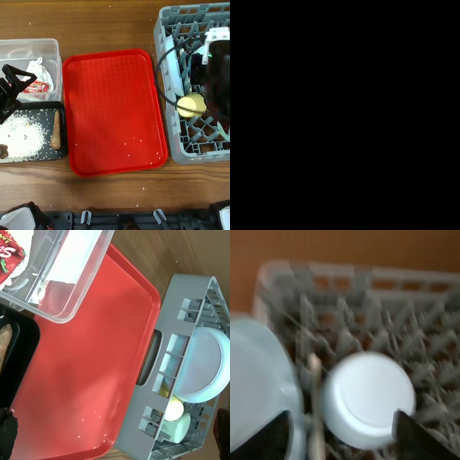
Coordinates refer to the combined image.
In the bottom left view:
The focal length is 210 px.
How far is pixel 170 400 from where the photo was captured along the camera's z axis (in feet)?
1.586

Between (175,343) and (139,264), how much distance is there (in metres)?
0.199

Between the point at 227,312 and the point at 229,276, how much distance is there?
109mm

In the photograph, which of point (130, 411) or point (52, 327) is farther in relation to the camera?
point (130, 411)

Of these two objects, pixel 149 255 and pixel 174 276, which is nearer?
pixel 149 255

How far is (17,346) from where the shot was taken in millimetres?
280

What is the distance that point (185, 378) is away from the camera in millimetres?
463

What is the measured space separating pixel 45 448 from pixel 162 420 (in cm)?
25.2

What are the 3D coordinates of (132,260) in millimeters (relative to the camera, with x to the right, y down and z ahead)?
(36, -174, 426)

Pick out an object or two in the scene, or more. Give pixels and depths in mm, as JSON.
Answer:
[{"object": "pale green bowl", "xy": [179, 426], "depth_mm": 570}, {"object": "light blue plate", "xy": [208, 363], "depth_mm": 430}]

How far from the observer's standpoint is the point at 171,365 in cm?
49.2

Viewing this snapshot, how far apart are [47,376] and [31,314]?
0.103m

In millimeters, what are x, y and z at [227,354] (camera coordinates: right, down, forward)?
(225, 20, 410)

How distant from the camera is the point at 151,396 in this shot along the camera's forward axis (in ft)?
1.613

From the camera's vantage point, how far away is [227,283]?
0.679 m

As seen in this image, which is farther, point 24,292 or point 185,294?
point 185,294

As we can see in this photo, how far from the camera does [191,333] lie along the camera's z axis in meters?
0.475

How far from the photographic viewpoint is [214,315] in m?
0.678
